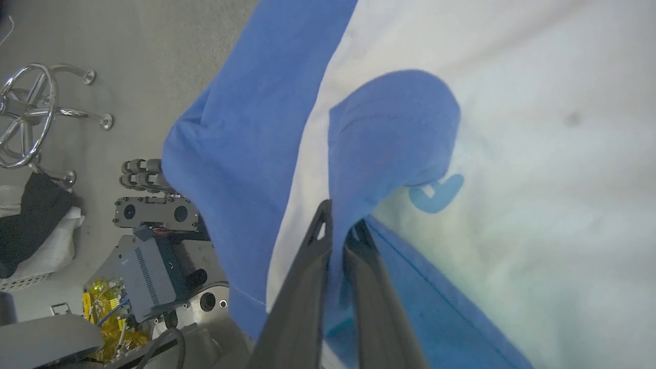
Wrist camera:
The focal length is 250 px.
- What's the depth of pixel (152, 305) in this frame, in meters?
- roughly 0.375 m
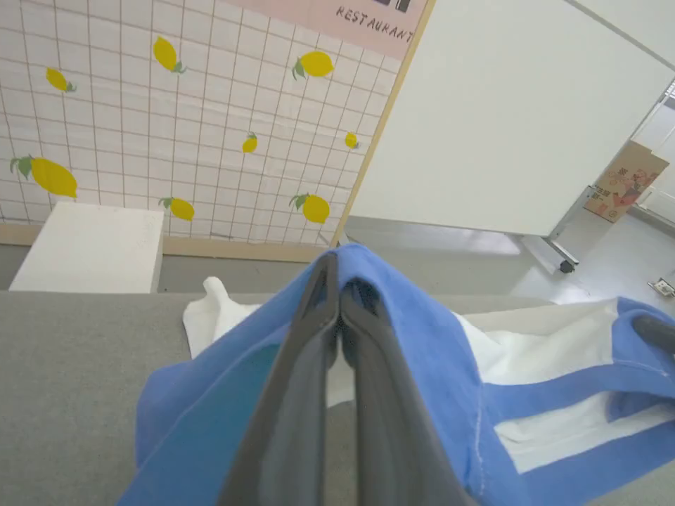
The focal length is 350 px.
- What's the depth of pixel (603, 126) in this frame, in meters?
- roughly 1.292 m
